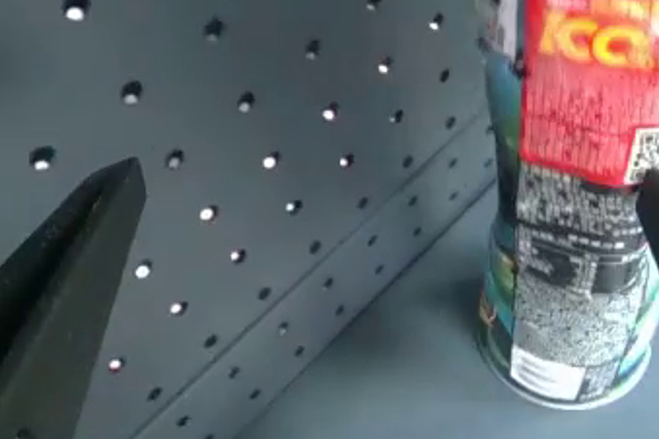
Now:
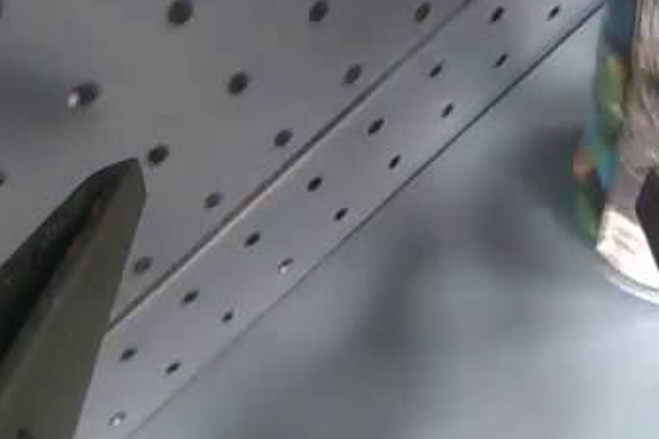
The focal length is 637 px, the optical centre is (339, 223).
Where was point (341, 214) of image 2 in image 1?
[299, 351]
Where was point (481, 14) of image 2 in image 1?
[402, 201]
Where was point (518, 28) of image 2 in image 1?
[428, 207]
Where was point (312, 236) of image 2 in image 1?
[277, 368]
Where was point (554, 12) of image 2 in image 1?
[453, 196]
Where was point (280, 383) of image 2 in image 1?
out of view
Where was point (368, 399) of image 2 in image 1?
out of view
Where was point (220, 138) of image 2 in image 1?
[222, 295]
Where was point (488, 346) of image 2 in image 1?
out of view
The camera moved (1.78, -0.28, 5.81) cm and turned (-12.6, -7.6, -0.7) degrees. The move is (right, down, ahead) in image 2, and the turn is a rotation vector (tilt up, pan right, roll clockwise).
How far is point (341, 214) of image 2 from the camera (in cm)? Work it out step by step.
In image 1: (299, 351)
Lens distortion: small
Without the rotation = (299, 351) rotated by (12.6, 7.6, 0.7) degrees = (383, 209)
Shift in x = 383 - 341 = 42 px
Pixels from centre = 383 - 339 = 44 px
Depth = (focal length * move right - pixels from centre * move ahead) / shift = (637 * 1.78 - 44 * 5.81) / 42 = (1133.86 - 255.64) / 42 = 878.22 / 42 = 20.9 cm
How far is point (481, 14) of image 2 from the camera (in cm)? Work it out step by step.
In image 1: (402, 201)
Lens distortion: small
Without the rotation = (402, 201) rotated by (12.6, 7.6, 0.7) degrees = (494, 56)
Shift in y = 56 - 14 = 42 px
Pixels from centre = 56 - 223 = -167 px
Depth = (focal length * move down - pixels from centre * move ahead) / shift = (637 * (-0.28) - (-167) * 5.81) / 42 = (-178.36 - (-970.27)) / 42 = 791.91 / 42 = 18.9 cm
